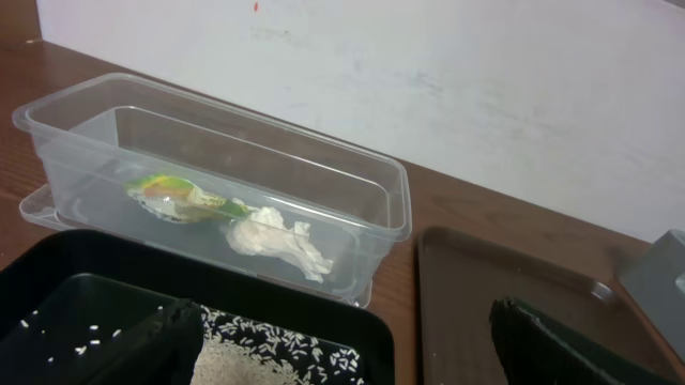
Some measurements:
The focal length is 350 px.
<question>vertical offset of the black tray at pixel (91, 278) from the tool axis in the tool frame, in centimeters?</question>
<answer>11 centimeters down.</answer>
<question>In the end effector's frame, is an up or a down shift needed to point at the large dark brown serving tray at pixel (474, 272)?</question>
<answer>Down.</answer>
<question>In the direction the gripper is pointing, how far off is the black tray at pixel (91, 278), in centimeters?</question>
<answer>About 14 centimeters.</answer>
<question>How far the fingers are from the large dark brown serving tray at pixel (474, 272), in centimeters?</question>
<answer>About 37 centimeters.</answer>
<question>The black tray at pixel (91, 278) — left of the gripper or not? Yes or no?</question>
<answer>Yes.</answer>
